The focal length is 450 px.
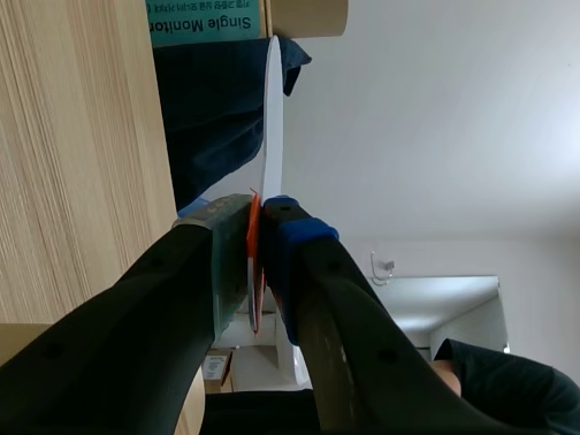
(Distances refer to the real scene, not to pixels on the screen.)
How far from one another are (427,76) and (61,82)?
121.8 centimetres

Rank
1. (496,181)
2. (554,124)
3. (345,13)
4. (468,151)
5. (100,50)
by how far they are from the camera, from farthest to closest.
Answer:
(496,181) > (468,151) > (554,124) > (345,13) > (100,50)

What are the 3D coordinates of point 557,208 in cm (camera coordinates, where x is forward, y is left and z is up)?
(211.3, -128.6, 4.1)

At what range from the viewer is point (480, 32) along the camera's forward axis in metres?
1.162

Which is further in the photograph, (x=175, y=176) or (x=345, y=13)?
(x=175, y=176)

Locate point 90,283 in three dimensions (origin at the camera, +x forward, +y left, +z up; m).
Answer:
(0.346, 0.152, -0.050)

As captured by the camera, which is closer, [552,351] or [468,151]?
[468,151]

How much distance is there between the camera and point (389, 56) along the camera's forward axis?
1267 mm

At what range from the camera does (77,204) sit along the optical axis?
0.328 metres

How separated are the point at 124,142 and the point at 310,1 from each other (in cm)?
30.2

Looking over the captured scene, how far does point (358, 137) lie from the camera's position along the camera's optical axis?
5.442ft

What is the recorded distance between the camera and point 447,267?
2.559m

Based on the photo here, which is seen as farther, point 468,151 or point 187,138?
point 468,151

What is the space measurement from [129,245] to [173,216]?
0.371ft

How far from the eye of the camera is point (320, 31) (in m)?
0.578

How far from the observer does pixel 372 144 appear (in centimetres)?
169.7

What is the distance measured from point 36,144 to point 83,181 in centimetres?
5.7

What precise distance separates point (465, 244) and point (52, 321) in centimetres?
255.6

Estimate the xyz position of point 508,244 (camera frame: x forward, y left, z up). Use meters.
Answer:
(2.530, -1.243, -0.154)

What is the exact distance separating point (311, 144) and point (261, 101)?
1163 millimetres

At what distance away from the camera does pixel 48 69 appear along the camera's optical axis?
294 millimetres

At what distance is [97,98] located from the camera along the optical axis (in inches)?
13.98

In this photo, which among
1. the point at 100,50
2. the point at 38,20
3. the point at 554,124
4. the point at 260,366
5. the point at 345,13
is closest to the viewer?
the point at 38,20
